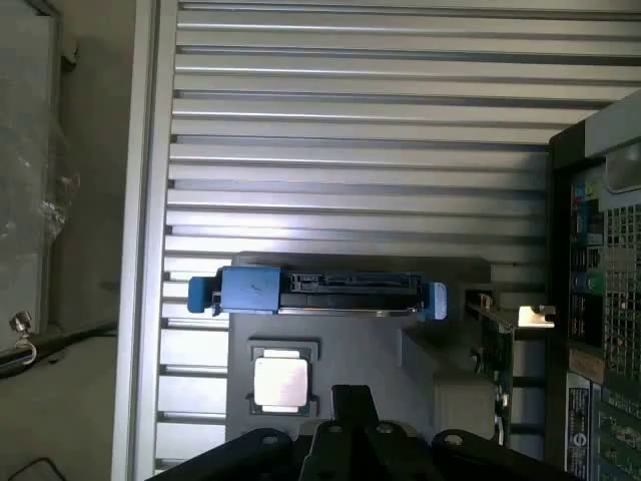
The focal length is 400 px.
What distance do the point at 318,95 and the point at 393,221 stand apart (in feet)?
0.418

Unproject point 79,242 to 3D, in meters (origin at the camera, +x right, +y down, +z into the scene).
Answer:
(-0.746, -0.010, 1.214)

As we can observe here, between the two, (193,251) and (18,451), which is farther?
(18,451)

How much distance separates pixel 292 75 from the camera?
0.343m

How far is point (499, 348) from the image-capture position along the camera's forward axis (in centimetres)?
25.9

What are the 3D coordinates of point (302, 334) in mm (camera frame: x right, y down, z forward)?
(-14, 73, 324)

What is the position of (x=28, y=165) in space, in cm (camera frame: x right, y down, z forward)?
(-78.8, -21.5, 105.4)

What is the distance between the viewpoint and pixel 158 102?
0.345 metres

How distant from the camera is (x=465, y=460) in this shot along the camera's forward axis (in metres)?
0.099

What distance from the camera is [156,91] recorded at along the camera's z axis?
346 mm

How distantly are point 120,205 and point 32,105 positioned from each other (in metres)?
0.352

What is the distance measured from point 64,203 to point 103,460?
770mm

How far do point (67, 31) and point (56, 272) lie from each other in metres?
0.773

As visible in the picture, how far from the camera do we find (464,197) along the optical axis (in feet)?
1.095

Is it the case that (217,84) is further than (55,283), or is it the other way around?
(55,283)

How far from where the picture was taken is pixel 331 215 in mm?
335

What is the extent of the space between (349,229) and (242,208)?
0.304ft

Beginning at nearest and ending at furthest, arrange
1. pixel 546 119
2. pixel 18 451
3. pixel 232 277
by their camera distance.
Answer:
pixel 232 277 → pixel 546 119 → pixel 18 451

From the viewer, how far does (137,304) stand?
340mm

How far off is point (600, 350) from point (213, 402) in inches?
11.72

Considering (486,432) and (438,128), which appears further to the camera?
(438,128)

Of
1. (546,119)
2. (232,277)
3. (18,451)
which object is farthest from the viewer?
(18,451)

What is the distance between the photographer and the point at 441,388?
7.45 inches
